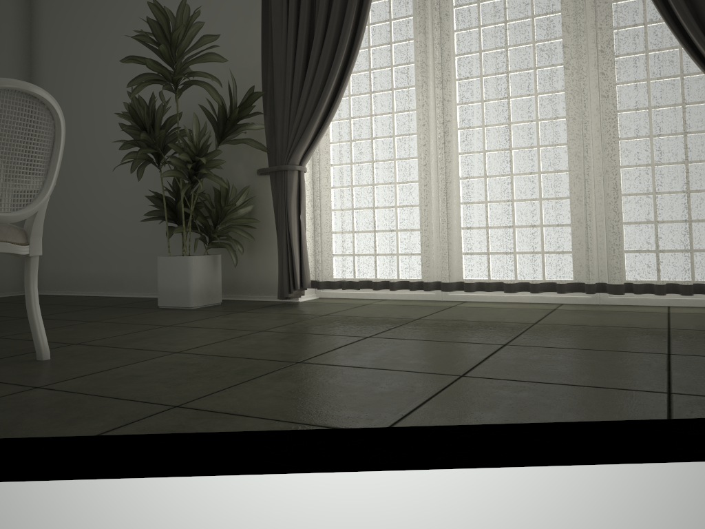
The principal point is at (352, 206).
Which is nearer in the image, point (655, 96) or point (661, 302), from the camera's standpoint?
point (655, 96)

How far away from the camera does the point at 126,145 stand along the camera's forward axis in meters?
4.57

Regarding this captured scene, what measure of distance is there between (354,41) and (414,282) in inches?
63.4

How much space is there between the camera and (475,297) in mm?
4027

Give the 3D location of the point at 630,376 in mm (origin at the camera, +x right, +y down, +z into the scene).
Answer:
(853, 520, 1866)

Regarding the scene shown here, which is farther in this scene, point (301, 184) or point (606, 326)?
point (301, 184)

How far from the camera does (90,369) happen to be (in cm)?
219

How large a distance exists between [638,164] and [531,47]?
2.99ft

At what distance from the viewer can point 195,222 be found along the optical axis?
173 inches

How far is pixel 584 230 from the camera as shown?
11.2ft

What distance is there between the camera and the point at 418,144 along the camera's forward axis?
3.95 m

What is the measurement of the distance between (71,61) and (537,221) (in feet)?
14.5

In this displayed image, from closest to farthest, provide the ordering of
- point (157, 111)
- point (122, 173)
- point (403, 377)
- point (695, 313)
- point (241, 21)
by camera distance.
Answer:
point (403, 377), point (695, 313), point (157, 111), point (241, 21), point (122, 173)

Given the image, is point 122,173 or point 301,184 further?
point 122,173

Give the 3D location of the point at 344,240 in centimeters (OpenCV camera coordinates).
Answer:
(-5, 22, 413)

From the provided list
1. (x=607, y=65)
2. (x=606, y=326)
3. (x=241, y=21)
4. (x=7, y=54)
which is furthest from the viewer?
(x=7, y=54)

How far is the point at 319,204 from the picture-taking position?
4.21 meters

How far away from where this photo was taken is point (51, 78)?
571 centimetres

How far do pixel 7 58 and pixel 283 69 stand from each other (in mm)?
3134

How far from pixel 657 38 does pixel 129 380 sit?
10.1ft

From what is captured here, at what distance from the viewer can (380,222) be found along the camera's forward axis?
13.2 ft

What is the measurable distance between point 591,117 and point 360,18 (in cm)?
157

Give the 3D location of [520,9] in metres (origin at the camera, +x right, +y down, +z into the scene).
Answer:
(1.02, -1.19, 3.67)
